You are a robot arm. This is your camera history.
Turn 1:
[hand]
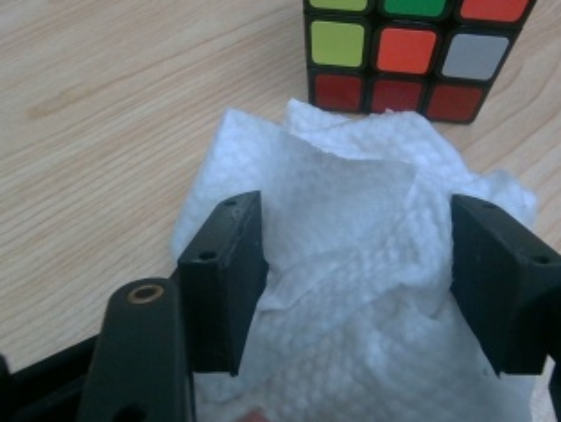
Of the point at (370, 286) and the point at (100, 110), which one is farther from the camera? The point at (100, 110) sits farther back.
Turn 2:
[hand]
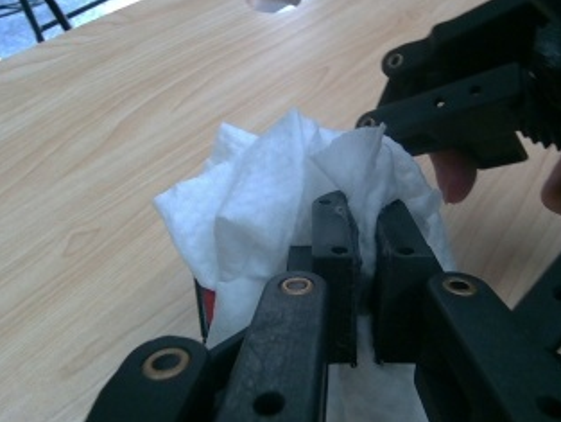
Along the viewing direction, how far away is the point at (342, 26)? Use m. Roughly 0.321 m from the viewpoint.
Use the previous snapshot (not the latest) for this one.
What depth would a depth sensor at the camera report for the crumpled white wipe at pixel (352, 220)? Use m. 0.089 m or so.
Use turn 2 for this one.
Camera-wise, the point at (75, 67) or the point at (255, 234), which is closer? The point at (255, 234), by the look of it.
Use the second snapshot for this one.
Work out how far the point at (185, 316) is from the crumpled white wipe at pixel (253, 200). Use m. 0.122 m or so.
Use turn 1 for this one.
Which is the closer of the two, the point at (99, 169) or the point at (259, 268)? The point at (259, 268), by the look of it.
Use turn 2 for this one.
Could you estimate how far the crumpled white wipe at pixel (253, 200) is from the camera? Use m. 0.088 m or so.
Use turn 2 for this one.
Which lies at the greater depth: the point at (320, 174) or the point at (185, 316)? It would be the point at (185, 316).
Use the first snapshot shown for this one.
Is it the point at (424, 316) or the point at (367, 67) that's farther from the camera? The point at (367, 67).
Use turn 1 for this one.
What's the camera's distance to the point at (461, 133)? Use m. Estimated at 0.124 m.
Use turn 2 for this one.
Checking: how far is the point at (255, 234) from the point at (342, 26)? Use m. 0.290 m or so.
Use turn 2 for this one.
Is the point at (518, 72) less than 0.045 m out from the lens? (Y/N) N
